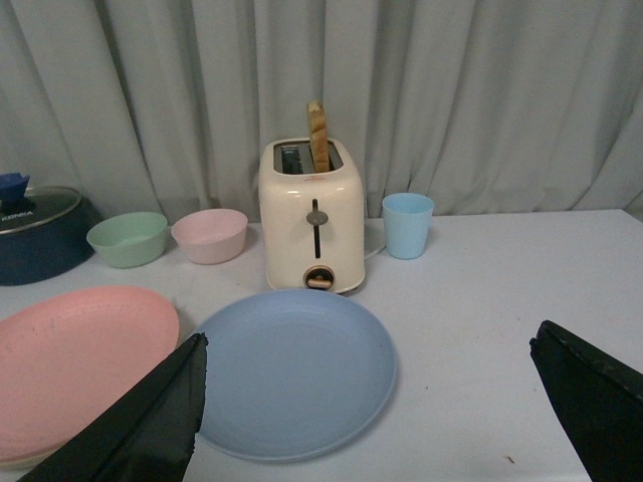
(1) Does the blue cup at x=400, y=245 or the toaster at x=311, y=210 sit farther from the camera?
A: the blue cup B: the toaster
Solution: A
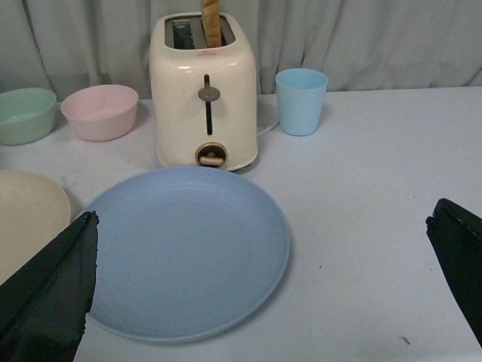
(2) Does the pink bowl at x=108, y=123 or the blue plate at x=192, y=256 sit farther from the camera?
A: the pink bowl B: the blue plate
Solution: A
